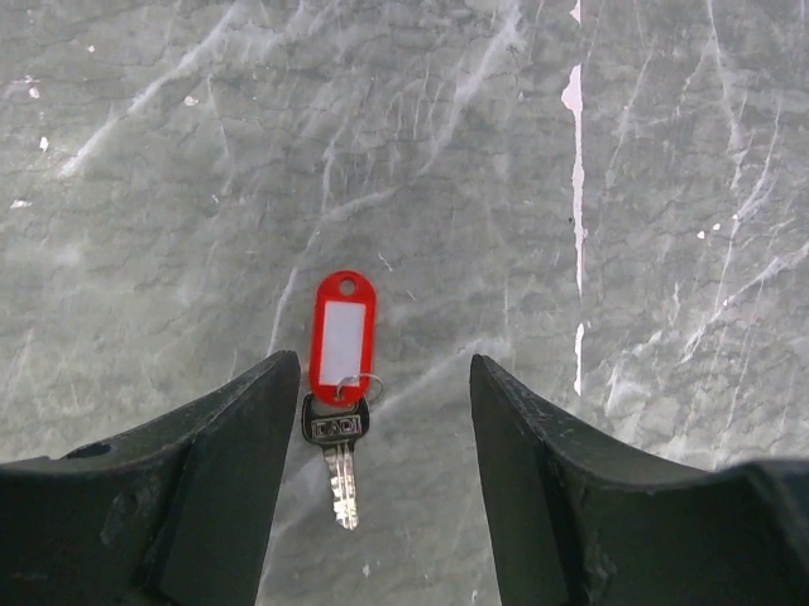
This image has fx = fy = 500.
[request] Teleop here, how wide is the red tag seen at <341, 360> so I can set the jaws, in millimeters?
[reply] 22 mm
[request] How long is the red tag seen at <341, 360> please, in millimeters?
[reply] 48 mm
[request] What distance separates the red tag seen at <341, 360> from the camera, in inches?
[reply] 7.0 in
